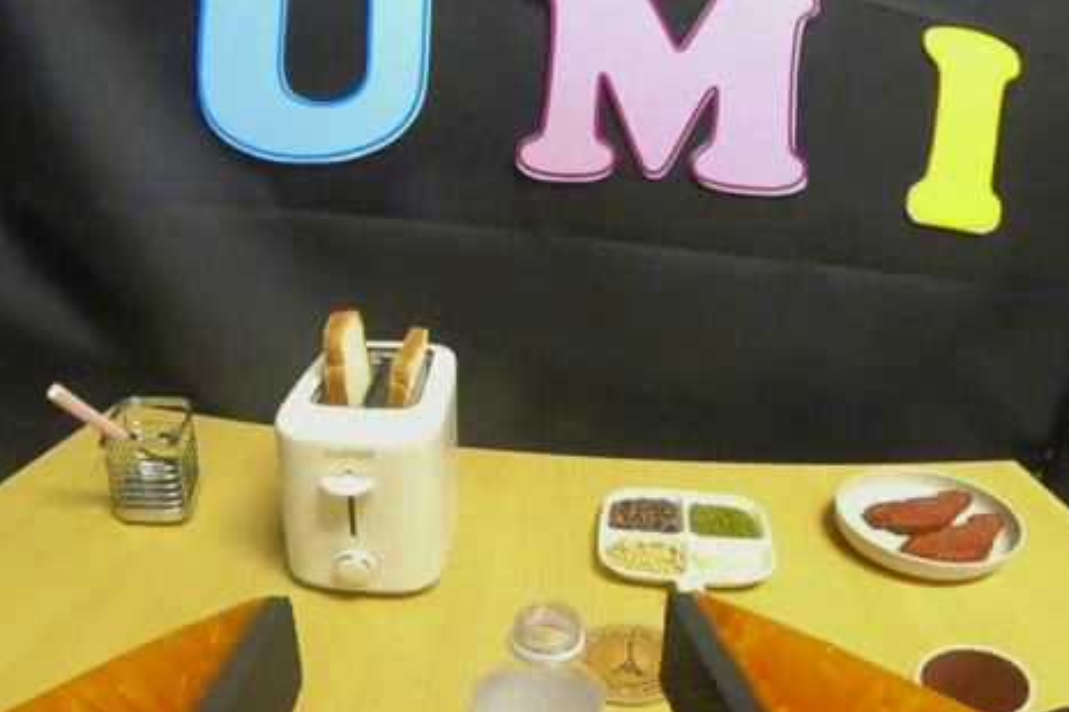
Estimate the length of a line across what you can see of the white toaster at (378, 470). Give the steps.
Physical size ≈ 12.3 cm
Edges: (280, 472), (455, 469)
Apparent size = √((455 − 280)² + (472 − 469)²) = 175 px
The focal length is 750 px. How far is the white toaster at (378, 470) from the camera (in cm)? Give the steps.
Distance = focal length × physical size ÷ apparent size = 750 × 12.3 ÷ 175 = 52.7 cm
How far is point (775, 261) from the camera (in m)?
0.876
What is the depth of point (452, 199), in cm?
84.6
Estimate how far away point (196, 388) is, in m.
0.854
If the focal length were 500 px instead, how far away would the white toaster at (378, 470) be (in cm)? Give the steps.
Distance = focal length × physical size ÷ apparent size = 500 × 12.3 ÷ 175 = 35.1 cm
